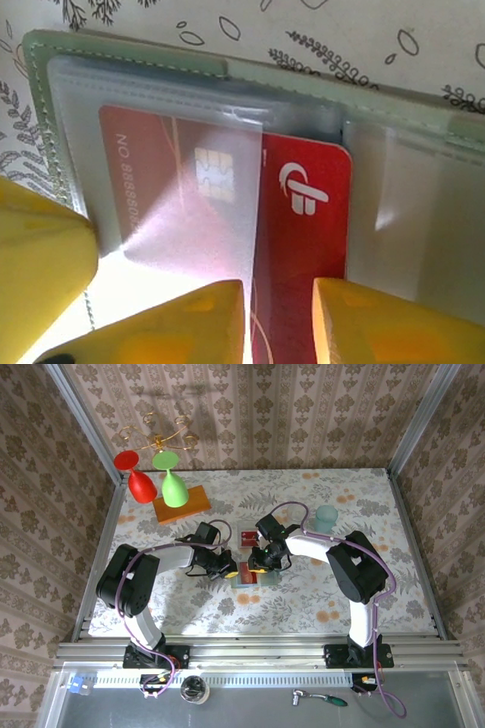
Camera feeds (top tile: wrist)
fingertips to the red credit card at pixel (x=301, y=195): 2cm
